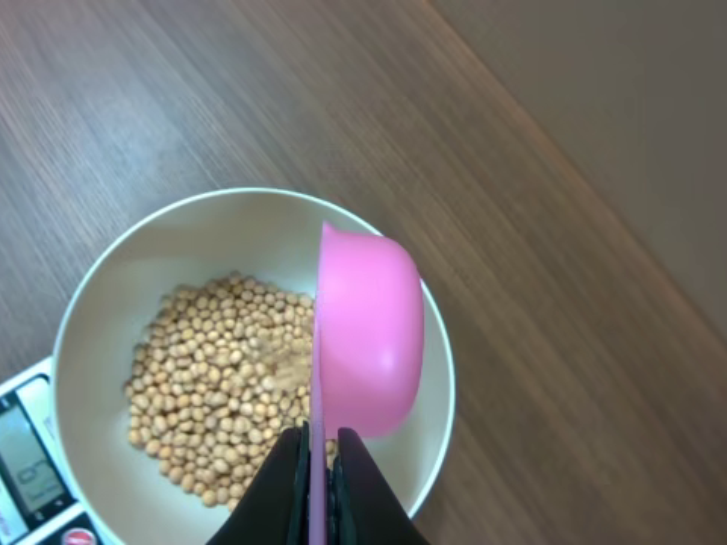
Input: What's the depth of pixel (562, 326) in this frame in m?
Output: 0.378 m
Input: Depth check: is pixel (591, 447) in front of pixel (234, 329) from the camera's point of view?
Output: no
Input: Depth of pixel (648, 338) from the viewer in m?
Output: 0.397 m
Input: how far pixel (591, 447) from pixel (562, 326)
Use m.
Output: 0.085 m
